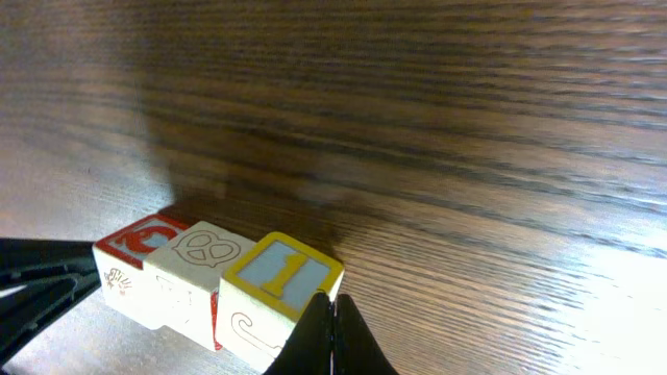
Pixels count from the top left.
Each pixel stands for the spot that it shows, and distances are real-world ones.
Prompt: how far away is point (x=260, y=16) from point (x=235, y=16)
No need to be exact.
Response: Approximately 1 centimetre.

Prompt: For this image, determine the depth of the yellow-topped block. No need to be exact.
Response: Approximately 11 centimetres.

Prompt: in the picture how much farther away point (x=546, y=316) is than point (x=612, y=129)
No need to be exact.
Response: Approximately 2 centimetres.

